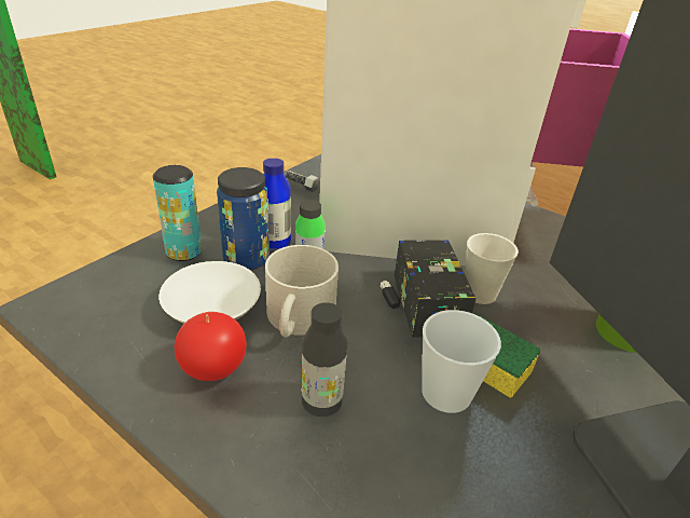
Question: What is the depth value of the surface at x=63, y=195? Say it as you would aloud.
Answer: two hundred thirty-two centimetres

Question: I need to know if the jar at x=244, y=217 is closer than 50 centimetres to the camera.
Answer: no

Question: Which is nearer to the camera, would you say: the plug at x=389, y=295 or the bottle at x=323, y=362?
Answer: the bottle

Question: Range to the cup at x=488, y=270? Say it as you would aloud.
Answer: sixty-nine centimetres

